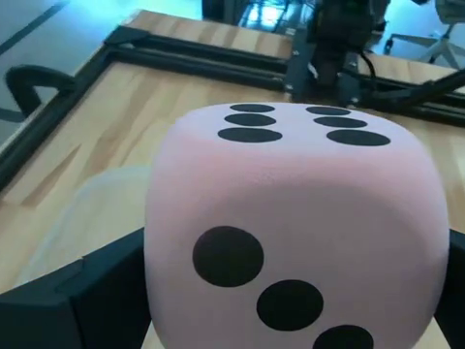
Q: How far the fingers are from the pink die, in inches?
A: 1.6 inches.
